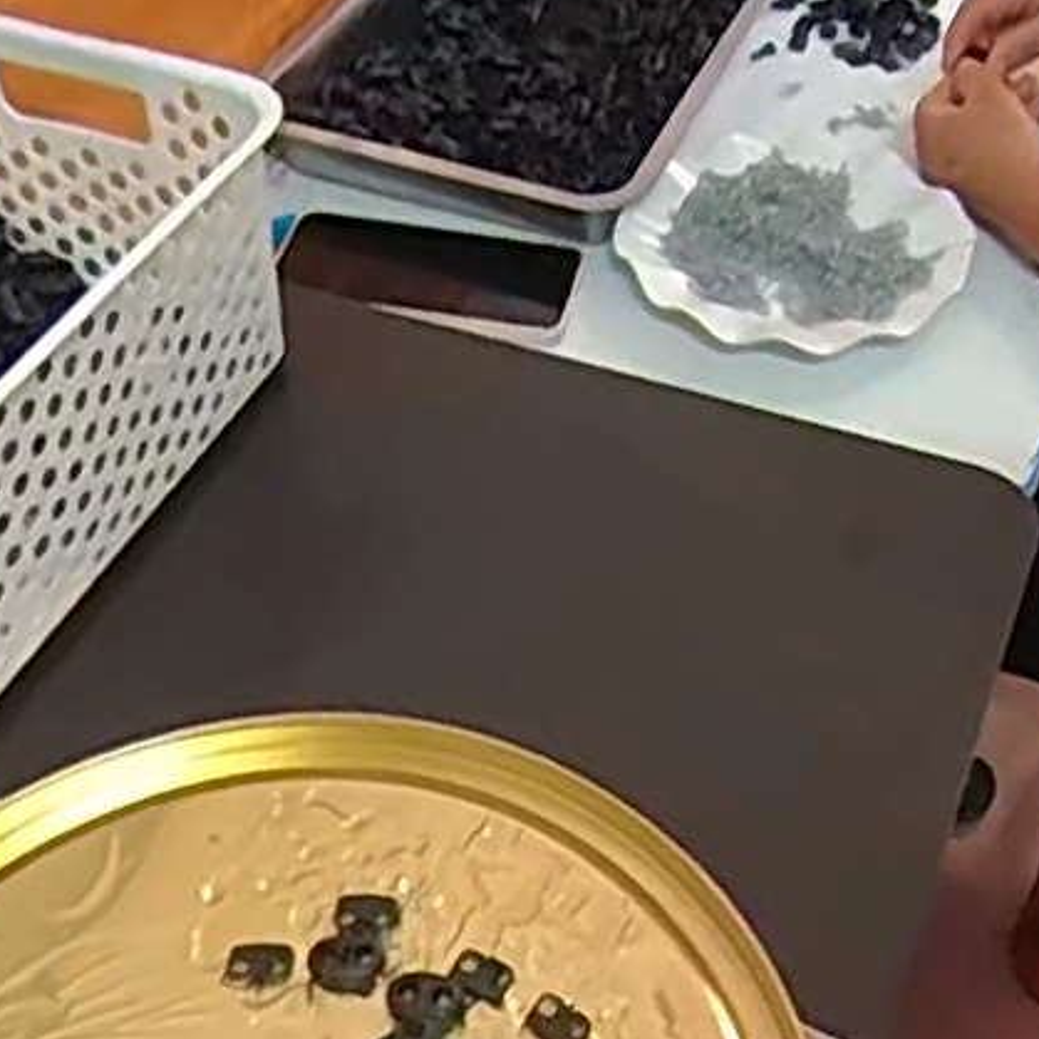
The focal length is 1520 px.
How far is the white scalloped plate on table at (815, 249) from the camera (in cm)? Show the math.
Edge pixels: (611, 240), (976, 238)
True size ≈ 20.0 cm
Size in the image = √((976 − 611)² + (240 − 238)²) = 365 px
Depth = focal length × true size / size in the image = 1520 × 20.0 / 365 = 83.3 cm
